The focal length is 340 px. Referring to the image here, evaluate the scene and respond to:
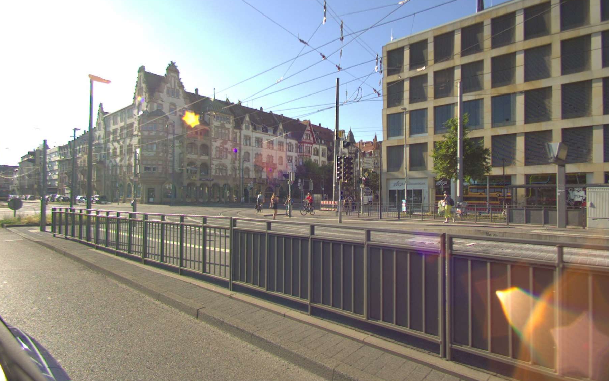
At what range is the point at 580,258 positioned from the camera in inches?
339

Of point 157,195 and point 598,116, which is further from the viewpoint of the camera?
point 157,195

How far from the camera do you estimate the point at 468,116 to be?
90.6 ft

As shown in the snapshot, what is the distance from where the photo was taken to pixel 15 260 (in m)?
7.57

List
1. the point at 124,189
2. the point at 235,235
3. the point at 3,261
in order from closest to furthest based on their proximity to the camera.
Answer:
1. the point at 3,261
2. the point at 235,235
3. the point at 124,189

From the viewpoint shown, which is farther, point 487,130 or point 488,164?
point 487,130

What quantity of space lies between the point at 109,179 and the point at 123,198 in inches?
359

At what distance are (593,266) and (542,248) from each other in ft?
9.92

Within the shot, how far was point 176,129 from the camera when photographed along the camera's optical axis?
62487mm

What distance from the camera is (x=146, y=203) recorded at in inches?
2341

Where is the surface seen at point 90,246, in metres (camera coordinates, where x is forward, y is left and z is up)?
(8.88, 5.64, -1.44)

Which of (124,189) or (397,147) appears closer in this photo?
(397,147)

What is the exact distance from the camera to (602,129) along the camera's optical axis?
2677 cm

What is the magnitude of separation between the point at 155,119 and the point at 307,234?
53705 mm

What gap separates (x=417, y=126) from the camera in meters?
37.3

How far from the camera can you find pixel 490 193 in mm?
32323

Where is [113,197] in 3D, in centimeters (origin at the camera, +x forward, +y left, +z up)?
(6972, 3954, -140)

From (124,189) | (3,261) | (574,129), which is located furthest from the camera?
(124,189)

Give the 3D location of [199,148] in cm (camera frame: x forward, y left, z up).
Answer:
(6622, 2063, 801)

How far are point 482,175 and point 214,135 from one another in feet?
171

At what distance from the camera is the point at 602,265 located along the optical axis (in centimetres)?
756

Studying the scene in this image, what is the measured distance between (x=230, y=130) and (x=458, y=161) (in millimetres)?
50545

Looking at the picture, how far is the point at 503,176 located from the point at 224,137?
2026 inches
